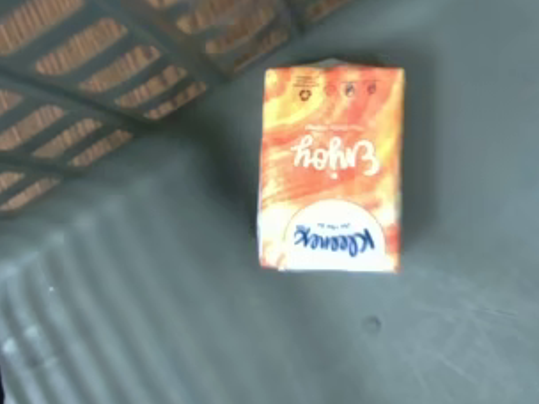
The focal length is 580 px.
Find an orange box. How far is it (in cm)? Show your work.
Position in the image: (332, 105)
Edges: (328, 267), (333, 65)
Apparent size = sqrt((333 - 328)^2 + (267 - 65)^2) = 202 px
True size: about 7.3 cm
Depth = focal length * true size / apparent size = 580 * 7.3 / 202 = 21.0 cm
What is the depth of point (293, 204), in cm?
20.7
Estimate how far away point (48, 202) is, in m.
0.240
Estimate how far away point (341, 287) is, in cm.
23.7
